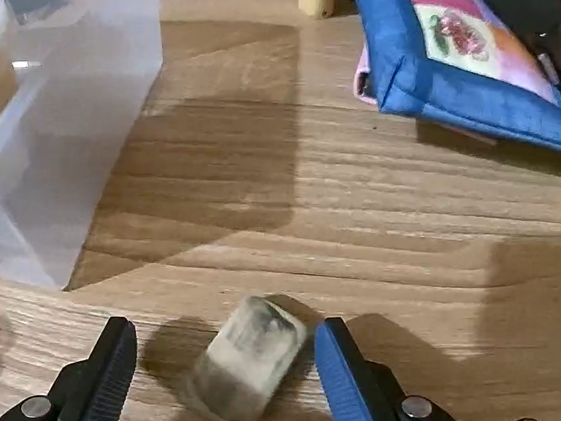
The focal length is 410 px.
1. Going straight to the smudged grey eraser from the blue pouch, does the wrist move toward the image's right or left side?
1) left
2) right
1) left
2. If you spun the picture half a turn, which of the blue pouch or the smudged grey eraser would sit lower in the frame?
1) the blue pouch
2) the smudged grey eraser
1) the blue pouch
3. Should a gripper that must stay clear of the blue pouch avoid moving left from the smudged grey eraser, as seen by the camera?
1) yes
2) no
2) no
